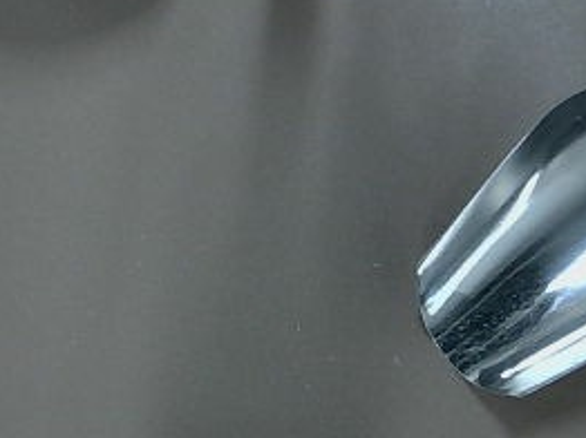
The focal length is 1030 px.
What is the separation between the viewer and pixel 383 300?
0.45m

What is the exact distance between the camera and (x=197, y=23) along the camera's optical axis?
0.49 meters

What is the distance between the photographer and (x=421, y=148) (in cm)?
46.0

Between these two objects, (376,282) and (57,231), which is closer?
(376,282)

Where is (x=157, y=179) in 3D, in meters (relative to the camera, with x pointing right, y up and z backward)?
(-0.061, 0.018, -0.476)

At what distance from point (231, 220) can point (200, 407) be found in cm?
8.3

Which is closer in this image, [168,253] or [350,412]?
[350,412]

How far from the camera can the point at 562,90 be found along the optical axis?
456 mm

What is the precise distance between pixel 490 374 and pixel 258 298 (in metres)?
0.11

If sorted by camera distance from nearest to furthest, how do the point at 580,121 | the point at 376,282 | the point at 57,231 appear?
the point at 580,121, the point at 376,282, the point at 57,231

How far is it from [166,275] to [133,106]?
83 millimetres

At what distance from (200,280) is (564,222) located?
16.0 centimetres

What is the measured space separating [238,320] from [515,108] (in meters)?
0.15

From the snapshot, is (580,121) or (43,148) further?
(43,148)

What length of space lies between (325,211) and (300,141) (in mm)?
35

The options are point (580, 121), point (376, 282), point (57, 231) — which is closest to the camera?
point (580, 121)

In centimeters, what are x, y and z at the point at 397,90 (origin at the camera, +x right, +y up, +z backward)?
(4.7, 5.9, -46.8)

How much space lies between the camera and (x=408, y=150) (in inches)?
18.13

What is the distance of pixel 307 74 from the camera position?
477 millimetres

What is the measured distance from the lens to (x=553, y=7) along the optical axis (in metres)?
0.47

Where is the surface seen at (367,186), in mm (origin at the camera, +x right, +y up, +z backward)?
(33, 14, -460)

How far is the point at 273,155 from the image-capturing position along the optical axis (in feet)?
1.54

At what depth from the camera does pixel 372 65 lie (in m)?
0.47
